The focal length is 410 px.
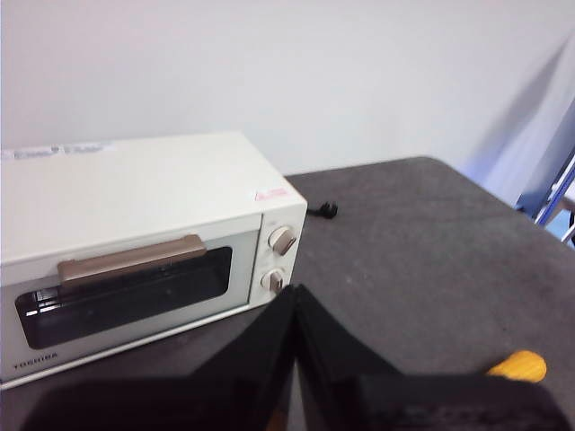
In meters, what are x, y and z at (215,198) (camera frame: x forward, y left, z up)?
(0.478, 0.093, 0.020)

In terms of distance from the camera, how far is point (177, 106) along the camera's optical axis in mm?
741

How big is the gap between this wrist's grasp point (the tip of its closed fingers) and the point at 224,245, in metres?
0.367

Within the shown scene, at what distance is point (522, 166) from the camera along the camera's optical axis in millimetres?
1530

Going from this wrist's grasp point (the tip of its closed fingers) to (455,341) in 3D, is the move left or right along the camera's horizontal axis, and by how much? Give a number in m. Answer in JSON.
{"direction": "right", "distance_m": 0.247}

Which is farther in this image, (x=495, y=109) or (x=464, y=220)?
(x=495, y=109)

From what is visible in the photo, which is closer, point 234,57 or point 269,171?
point 269,171

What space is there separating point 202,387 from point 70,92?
2.339 ft

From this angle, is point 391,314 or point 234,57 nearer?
point 391,314

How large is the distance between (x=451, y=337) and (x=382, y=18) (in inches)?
24.91

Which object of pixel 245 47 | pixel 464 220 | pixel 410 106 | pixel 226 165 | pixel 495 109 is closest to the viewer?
pixel 226 165

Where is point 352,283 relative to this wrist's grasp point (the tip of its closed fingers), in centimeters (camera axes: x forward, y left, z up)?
(57.5, -9.9, -8.6)

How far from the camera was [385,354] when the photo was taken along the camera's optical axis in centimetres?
59.1

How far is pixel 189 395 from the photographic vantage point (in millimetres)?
54

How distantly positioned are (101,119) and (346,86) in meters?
0.503

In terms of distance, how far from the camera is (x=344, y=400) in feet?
0.201

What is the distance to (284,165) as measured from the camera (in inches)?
37.42

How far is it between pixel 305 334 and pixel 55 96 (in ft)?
2.251

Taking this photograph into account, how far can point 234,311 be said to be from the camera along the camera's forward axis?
22.38 inches

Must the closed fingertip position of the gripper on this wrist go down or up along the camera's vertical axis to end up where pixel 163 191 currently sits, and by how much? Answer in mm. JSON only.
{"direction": "up", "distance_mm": 58}

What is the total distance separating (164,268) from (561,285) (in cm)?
73.4

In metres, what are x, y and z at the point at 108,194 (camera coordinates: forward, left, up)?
(0.454, 0.206, 0.024)

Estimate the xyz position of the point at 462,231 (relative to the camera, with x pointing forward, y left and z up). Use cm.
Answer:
(88.2, -36.2, -3.3)

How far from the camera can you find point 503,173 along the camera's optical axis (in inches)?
58.63

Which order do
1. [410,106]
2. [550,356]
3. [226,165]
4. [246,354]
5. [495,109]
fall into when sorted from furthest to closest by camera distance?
[495,109], [410,106], [550,356], [226,165], [246,354]

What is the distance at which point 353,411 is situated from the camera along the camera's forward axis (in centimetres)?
5.4

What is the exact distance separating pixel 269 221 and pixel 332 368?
41.4cm
